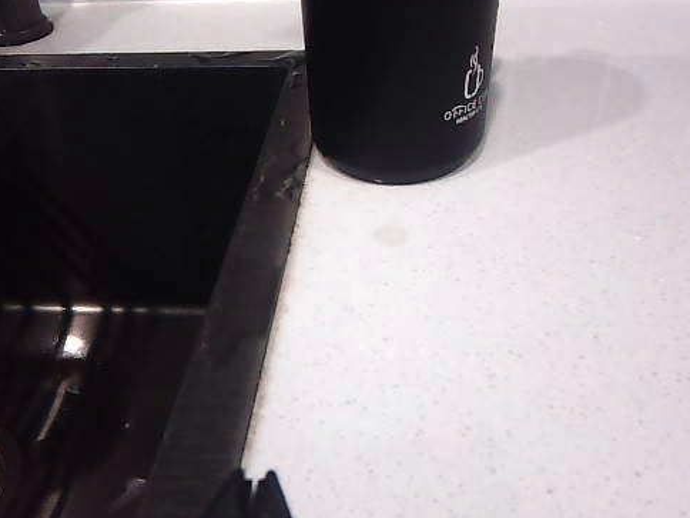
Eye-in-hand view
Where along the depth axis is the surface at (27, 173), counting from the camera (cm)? 45.1
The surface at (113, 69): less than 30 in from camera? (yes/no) yes
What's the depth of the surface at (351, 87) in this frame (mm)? 264
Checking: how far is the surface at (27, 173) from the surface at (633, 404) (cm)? 41.3
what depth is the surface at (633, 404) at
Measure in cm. 19.8
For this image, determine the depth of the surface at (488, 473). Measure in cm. 18.3
